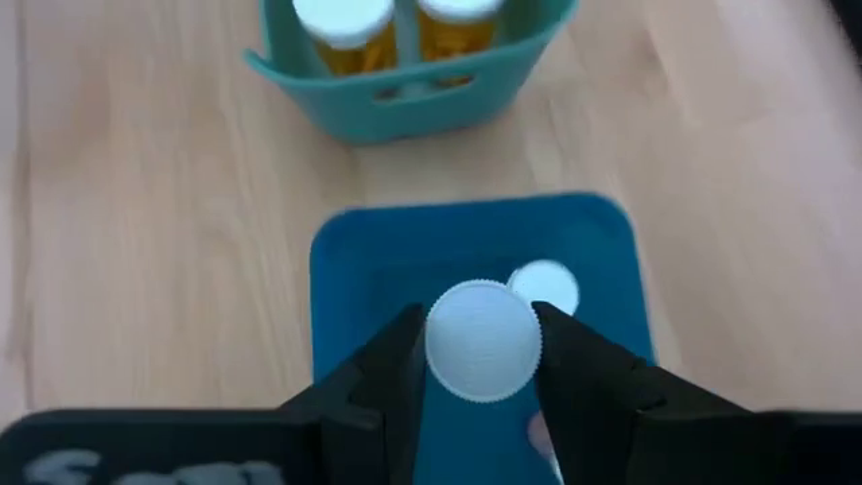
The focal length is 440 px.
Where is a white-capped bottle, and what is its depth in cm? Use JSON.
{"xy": [484, 341], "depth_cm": 9.3}
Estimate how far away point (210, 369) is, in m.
0.222
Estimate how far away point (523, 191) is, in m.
0.242
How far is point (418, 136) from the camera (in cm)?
25.0
